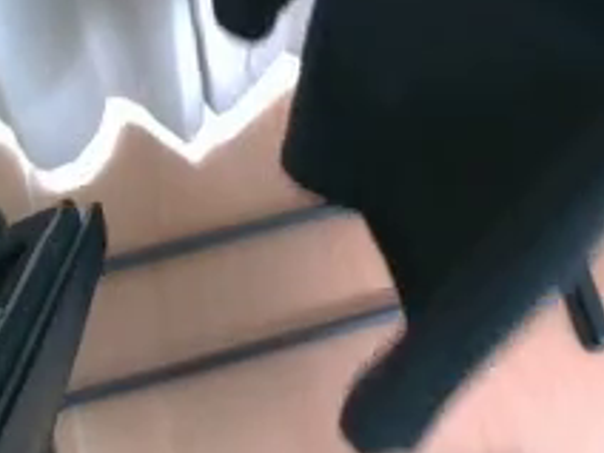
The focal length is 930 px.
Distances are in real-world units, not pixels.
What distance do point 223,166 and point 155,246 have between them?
0.521ft

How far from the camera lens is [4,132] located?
1.36 meters

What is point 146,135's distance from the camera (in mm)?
1405

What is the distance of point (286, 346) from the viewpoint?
4.227 feet

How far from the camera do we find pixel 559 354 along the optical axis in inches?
51.05

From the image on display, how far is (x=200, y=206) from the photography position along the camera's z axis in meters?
1.37

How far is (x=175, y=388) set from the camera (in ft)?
4.17

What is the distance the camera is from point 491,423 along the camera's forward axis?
1.26m

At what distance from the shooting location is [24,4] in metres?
1.06

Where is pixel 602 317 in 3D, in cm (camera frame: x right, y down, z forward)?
(42.5, 12.9, 129.1)

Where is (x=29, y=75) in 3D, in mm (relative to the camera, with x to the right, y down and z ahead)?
(-328, -182, 1166)

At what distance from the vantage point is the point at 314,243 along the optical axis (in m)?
1.35

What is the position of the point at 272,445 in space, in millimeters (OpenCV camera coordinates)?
(-39, 294, 1246)

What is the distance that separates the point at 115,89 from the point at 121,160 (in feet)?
0.37
